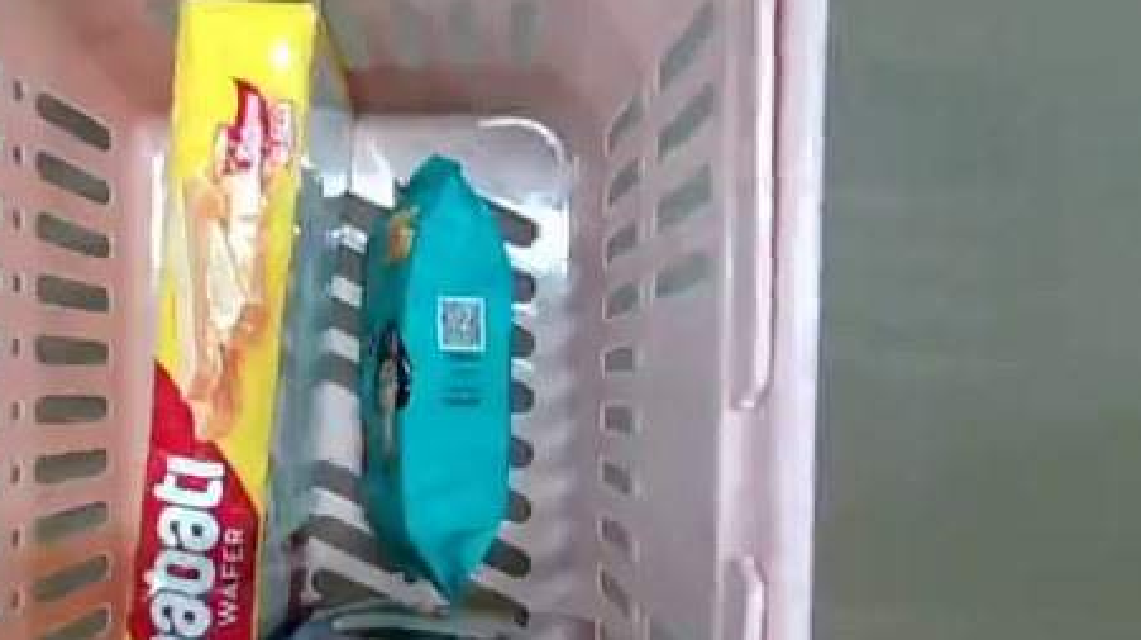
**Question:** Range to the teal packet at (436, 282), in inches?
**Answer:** Roughly 10.8 inches.

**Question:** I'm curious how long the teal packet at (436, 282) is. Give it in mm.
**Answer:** close to 118 millimetres

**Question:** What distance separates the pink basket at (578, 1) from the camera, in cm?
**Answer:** Estimated at 24.9 centimetres.

